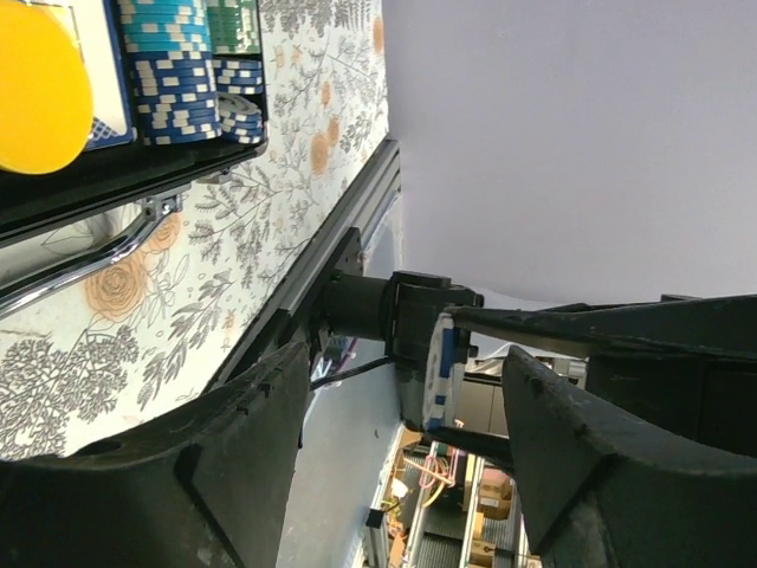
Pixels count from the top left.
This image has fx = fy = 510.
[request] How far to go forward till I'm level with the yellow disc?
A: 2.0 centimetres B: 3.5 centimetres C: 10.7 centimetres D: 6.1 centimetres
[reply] D
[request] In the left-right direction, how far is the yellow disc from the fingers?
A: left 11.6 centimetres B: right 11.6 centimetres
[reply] A
